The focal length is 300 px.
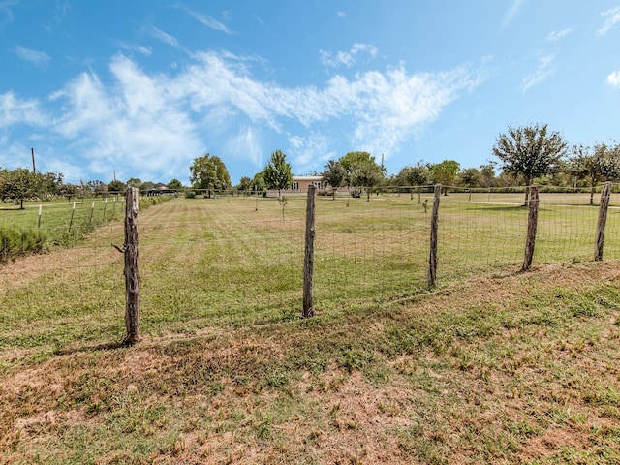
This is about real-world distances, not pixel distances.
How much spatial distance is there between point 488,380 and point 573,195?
139 feet

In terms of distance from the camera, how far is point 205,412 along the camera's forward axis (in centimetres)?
273

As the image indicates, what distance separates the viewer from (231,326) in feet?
14.2

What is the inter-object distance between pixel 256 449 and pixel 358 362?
1.49 meters

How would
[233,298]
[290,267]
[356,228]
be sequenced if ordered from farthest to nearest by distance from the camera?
1. [356,228]
2. [290,267]
3. [233,298]

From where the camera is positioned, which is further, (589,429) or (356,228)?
(356,228)

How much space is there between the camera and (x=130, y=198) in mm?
3832

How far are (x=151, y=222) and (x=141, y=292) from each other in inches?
568

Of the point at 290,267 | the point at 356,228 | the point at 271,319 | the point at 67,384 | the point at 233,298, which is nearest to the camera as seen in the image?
the point at 67,384

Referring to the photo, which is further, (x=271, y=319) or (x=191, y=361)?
(x=271, y=319)

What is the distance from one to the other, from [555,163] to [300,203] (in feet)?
77.1

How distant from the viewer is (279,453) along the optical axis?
229 centimetres

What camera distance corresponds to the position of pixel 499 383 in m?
3.07

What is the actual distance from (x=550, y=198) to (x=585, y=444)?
38506 mm

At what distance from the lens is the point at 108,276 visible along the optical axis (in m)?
7.05

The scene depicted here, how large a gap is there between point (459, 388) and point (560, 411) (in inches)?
31.8

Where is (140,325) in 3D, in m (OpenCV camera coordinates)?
(-2.48, 1.37, 4.36)

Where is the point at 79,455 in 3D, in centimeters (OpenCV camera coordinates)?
(-178, 173, 231)

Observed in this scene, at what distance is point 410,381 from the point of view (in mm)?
3129

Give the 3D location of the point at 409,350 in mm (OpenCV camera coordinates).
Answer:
(1224, 1451, 3668)

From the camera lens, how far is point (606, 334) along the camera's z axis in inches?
153

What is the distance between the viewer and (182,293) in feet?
19.1
